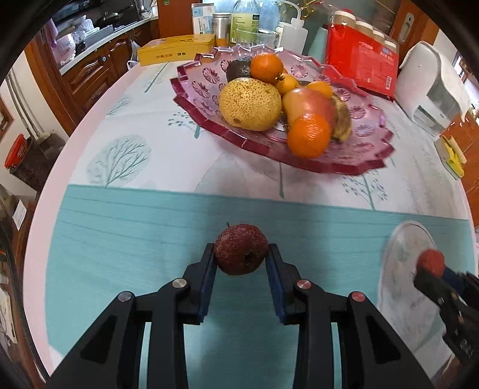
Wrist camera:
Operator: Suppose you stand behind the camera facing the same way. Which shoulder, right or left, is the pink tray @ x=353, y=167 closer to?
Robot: Right.
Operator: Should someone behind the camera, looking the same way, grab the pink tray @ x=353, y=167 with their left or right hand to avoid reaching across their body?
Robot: Right.
